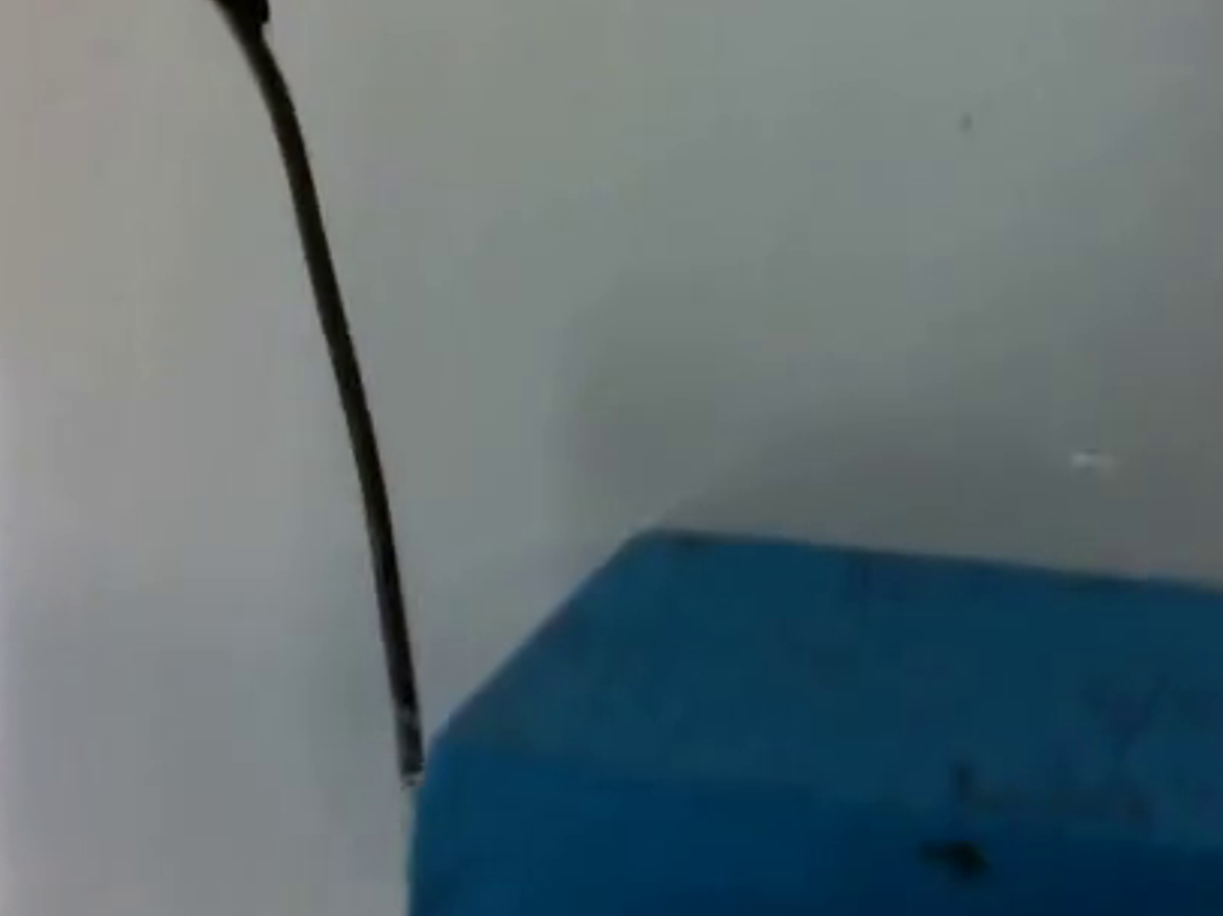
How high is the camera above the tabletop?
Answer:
140 mm
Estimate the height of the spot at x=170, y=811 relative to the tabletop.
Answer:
0 mm
